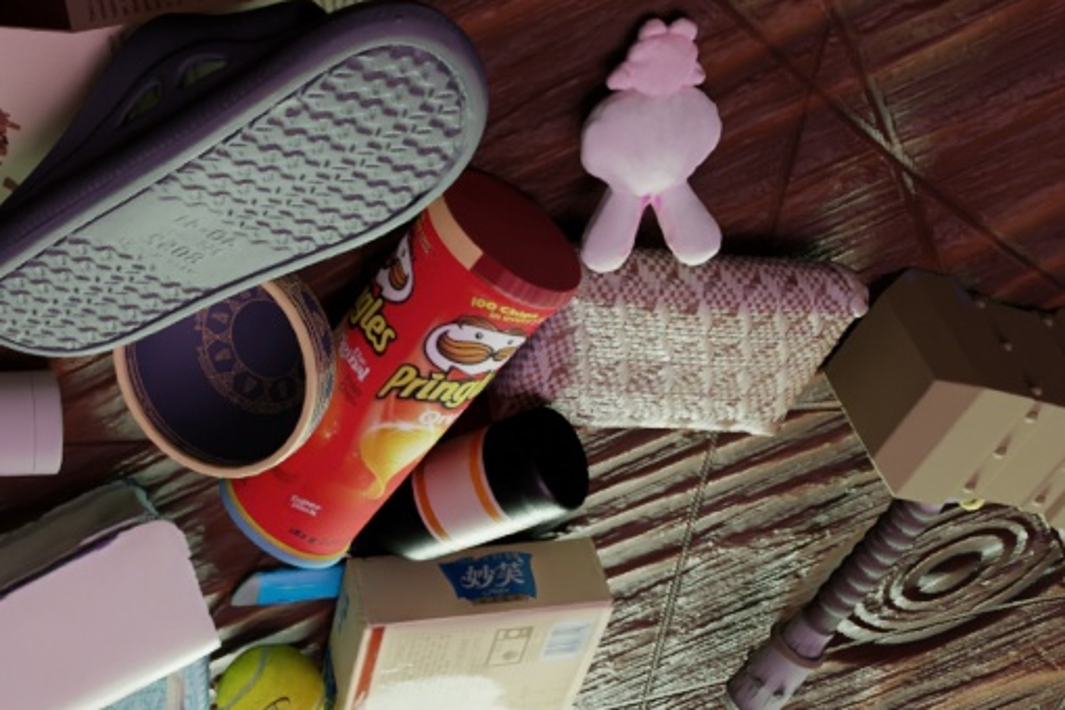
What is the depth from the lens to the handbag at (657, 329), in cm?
104.0
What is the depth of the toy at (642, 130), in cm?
93.6
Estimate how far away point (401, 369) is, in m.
0.938
